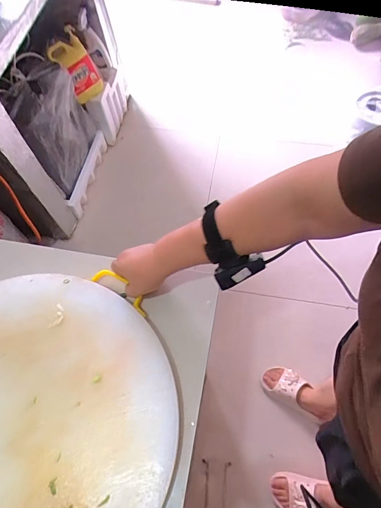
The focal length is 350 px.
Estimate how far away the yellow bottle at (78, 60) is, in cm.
144.9
